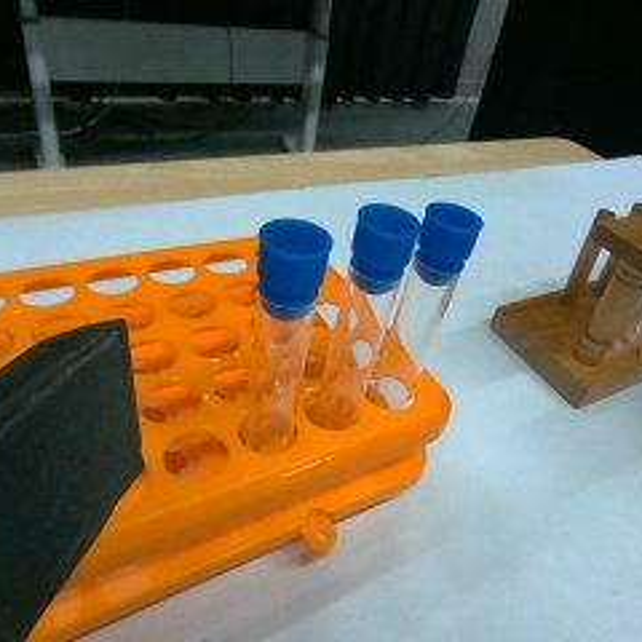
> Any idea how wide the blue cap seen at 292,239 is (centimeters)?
1.5 cm.
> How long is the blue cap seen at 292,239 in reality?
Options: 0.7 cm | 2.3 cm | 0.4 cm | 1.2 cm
2.3 cm
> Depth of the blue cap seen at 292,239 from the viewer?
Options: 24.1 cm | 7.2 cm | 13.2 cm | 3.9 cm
13.2 cm
